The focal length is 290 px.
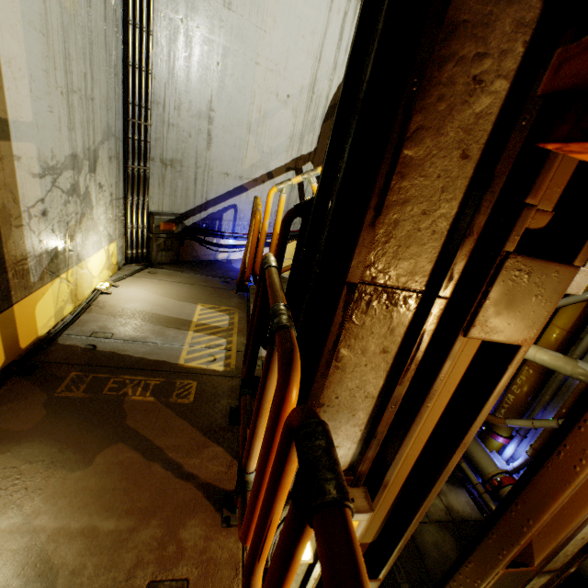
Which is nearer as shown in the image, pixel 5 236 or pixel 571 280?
pixel 571 280

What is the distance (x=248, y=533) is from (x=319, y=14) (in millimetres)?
6905

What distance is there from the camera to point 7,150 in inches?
80.6

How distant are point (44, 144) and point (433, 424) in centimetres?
373

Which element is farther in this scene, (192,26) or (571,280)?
(192,26)

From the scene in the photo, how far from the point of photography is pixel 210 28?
4.04m

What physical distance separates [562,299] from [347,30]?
9.18 meters

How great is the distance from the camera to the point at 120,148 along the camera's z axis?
3848mm

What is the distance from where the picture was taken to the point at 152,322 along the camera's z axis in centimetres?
332

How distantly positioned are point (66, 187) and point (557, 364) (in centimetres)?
1089

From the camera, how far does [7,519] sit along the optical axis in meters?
1.50

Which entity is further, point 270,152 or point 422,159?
point 270,152

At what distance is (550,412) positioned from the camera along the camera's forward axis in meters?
9.34

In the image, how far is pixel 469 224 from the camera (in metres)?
1.31

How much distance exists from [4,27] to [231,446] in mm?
3151

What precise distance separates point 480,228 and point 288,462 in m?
1.26

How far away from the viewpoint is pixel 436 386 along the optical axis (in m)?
1.69

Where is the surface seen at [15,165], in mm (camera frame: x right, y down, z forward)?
(-2021, -929, 2131)

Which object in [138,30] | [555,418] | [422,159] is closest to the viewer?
[422,159]

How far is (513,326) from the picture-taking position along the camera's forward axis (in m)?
1.55

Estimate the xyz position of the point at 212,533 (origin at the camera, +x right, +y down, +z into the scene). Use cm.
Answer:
(-45, 133, 163)

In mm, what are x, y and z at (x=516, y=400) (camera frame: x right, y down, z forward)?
(7418, 3533, 9789)

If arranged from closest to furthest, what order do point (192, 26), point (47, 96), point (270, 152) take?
1. point (47, 96)
2. point (192, 26)
3. point (270, 152)
